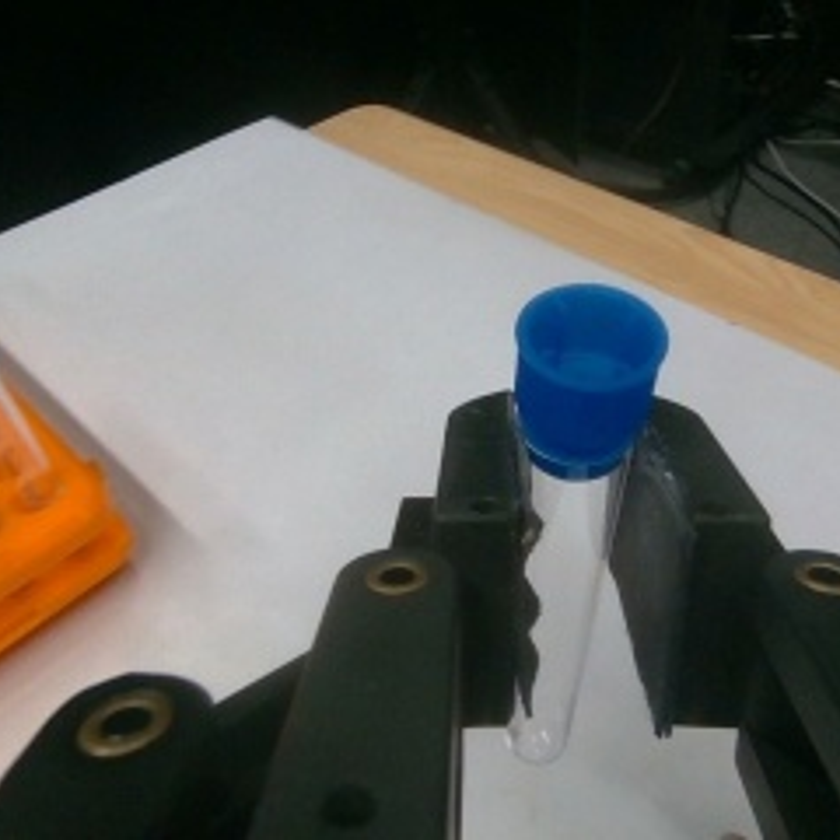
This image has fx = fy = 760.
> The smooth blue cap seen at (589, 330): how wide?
A gripper closing on the smooth blue cap seen at (589, 330) needs an opening of about 1.2 cm.
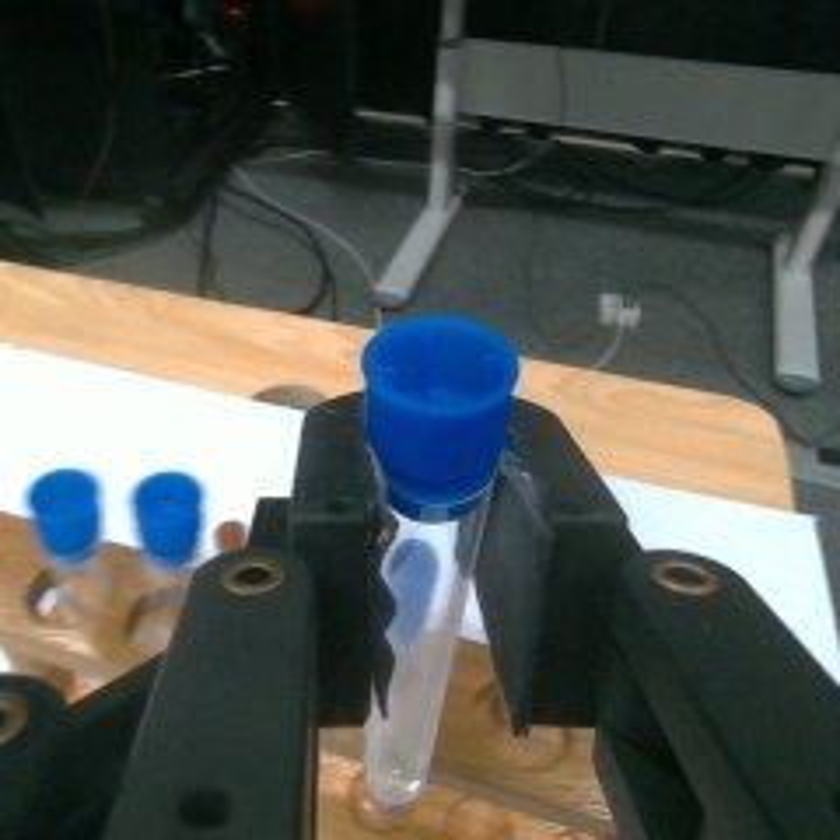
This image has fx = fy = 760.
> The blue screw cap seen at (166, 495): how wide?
A gripper closing on the blue screw cap seen at (166, 495) needs an opening of about 1.4 cm.
